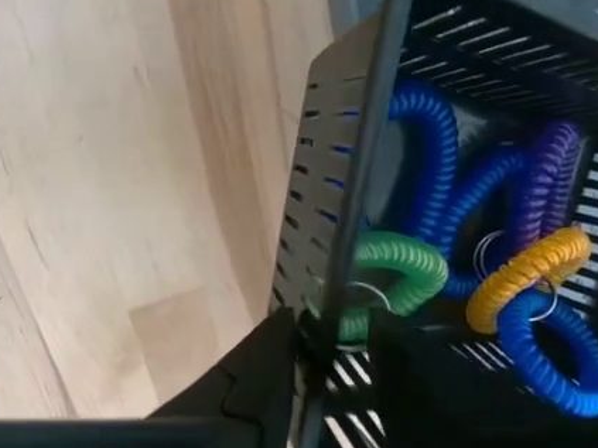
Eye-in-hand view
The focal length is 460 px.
TCP advance needed to reach the basket seen at (x=511, y=201): 3.8 inches.
jaw alignment to the basket seen at (x=511, y=201): 3.3 inches to the right, then 0.2 inches up.
